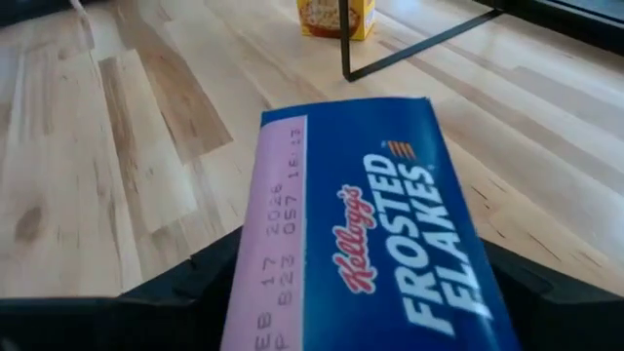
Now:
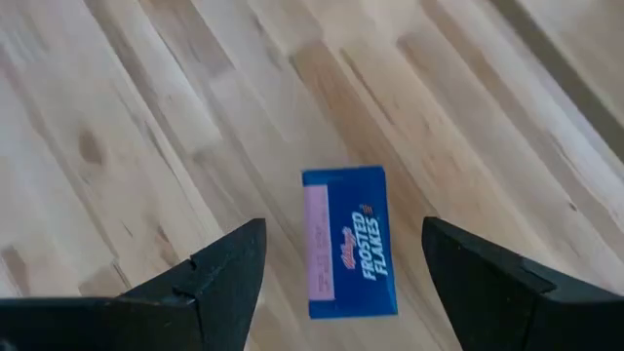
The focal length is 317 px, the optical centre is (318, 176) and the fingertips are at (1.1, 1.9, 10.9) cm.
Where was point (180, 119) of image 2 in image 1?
[154, 192]
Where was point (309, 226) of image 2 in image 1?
[258, 189]
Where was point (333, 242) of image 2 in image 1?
[314, 220]
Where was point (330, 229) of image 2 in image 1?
[306, 192]
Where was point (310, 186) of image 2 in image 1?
[273, 123]
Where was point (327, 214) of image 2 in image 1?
[301, 163]
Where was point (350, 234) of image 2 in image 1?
[359, 199]
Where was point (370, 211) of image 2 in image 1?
[407, 152]
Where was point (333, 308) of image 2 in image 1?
out of view
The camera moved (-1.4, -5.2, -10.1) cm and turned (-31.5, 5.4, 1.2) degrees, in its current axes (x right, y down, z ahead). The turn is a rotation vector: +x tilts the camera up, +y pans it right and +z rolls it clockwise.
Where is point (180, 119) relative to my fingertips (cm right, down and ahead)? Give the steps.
Same point in image 1: (154, 192)
Lens distortion: small
With the camera's turn undone = (154, 192) rotated by (31.5, -5.4, -1.2) degrees = (85, 3)
Shift in y = 3 − 119 = -116 px
Pixels from centre = 3 − 176 = -173 px
Depth = (focal length × move down − pixels from centre × move ahead) ÷ shift = (317 × (-5.2) − (-173) × (-10.1)) ÷ (-116) = (-1648.4 − 1747.3) ÷ (-116) = -3395.7 ÷ (-116) = 29.3 cm
Right of the camera = (x − centre x) × depth ÷ focal length = (180 − 318) × 29.3 ÷ 317 = -12.8 cm
Down from the camera = (y − centre y) × depth ÷ focal length = (119 − 176) × 29.3 ÷ 317 = -5.3 cm
From the fingertips = (right, down, depth) − fingertips = (-12.8, -5.3, 29.3) − (1.1, 1.9, 10.9) = (-13.9, -7.2, 18.4) cm
Between the fingers? no
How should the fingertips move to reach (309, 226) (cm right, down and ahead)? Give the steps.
Same point in image 1: (258, 189)
Lens distortion: small
With the camera's turn undone = (258, 189) rotated by (31.5, -5.4, -1.2) degrees = (213, -1)
Shift in y = -1 − 226 = -227 px
Pixels from centre = -1 − 176 = -177 px
Depth = (focal length × move down − pixels from centre × move ahead) ÷ shift = (317 × (-5.2) − (-177) × (-10.1)) ÷ (-227) = (-1648.4 − 1787.7) ÷ (-227) = -3436.1 ÷ (-227) = 15.1 cm
Right of the camera = (x − centre x) × depth ÷ focal length = (309 − 318) × 15.1 ÷ 317 = -0.4 cm
Down from the camera = (y − centre y) × depth ÷ focal length = (226 − 176) × 15.1 ÷ 317 = 2.4 cm
From the fingertips = (right, down, depth) − fingertips = (-0.4, 2.4, 15.1) − (1.1, 1.9, 10.9) = (-1.5, 0.5, 4.2) cm
Between the fingers? no
